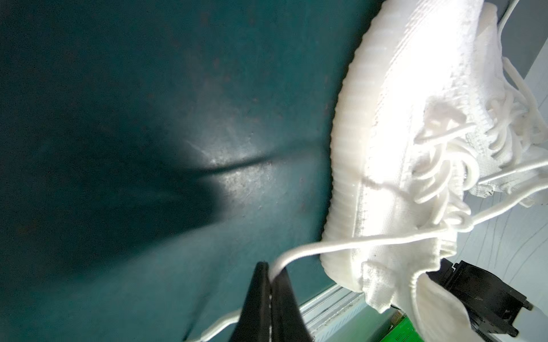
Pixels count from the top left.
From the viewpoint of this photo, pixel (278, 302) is 2.7 inches away.
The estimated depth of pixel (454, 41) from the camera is 4.5 inches.
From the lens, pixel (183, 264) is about 4.3 inches away.
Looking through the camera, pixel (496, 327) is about 11.8 inches away.
